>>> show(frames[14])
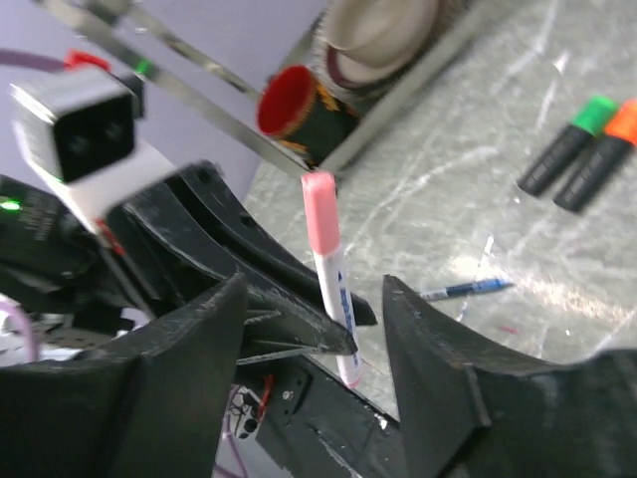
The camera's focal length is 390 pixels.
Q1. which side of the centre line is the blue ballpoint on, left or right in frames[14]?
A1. Right

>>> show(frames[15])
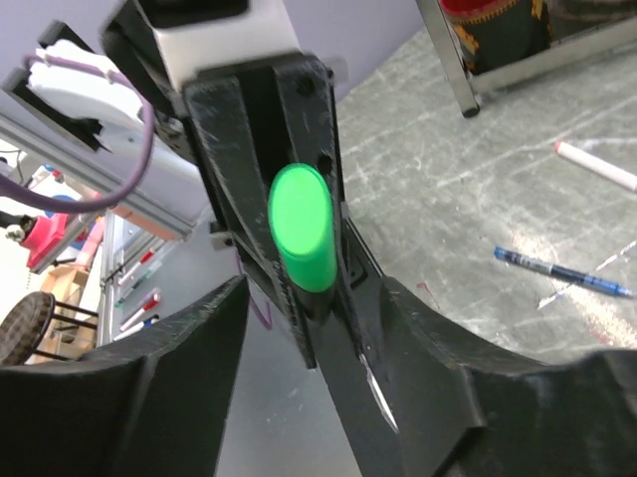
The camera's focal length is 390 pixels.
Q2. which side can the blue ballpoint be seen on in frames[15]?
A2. Right

